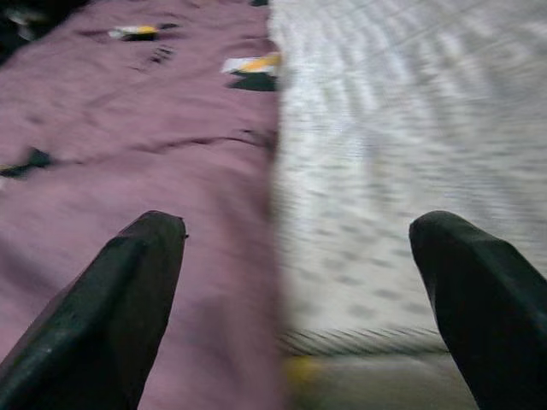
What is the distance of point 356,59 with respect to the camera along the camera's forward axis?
45.7 cm

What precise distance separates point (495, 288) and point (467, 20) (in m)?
0.59

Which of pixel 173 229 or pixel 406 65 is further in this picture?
pixel 406 65

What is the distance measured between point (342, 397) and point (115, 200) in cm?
13.8

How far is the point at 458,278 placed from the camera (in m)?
0.08

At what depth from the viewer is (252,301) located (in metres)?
0.13

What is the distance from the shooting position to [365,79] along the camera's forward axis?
0.41 meters

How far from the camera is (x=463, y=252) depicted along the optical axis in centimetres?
7.5

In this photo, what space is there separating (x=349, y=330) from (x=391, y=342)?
20mm

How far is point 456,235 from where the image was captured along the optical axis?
0.263ft

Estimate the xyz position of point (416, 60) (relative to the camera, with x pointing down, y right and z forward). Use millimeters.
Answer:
(-175, 176, 429)

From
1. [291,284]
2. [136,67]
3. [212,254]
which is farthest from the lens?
[136,67]

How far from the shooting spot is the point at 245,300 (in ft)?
0.42

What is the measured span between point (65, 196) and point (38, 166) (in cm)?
15.1

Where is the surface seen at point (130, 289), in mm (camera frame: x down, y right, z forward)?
(16, -27, 65)

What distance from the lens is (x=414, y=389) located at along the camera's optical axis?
0.16m

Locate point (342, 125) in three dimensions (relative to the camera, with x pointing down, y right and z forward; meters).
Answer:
(-0.072, 0.065, 0.330)

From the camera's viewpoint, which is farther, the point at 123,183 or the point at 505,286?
the point at 123,183

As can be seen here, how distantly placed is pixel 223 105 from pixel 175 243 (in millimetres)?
258

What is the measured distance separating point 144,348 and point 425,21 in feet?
2.05

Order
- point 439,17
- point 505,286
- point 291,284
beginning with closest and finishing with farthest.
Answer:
point 505,286 → point 291,284 → point 439,17

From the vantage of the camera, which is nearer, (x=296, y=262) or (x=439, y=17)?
(x=296, y=262)

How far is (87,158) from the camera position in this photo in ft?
0.90
